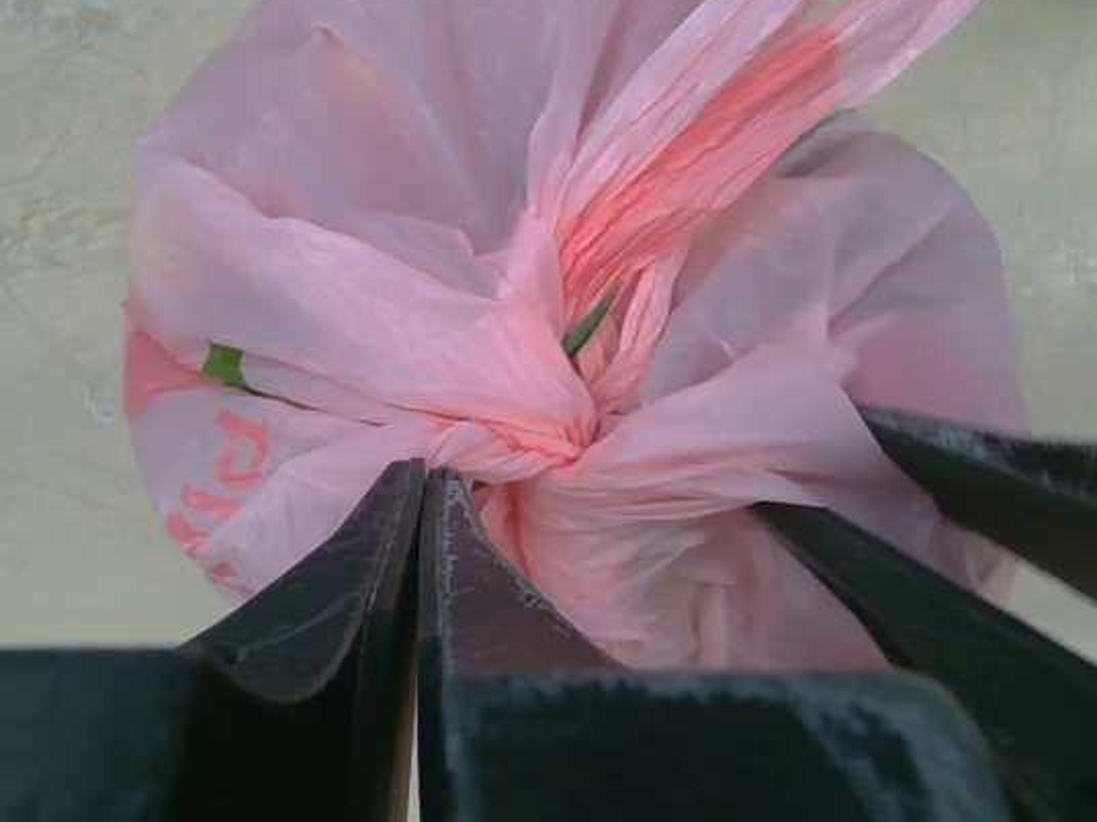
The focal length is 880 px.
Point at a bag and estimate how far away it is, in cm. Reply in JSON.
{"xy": [479, 183], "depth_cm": 16.8}
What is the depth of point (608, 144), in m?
0.156
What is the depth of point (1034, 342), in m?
0.280
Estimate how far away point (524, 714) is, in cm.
3.2
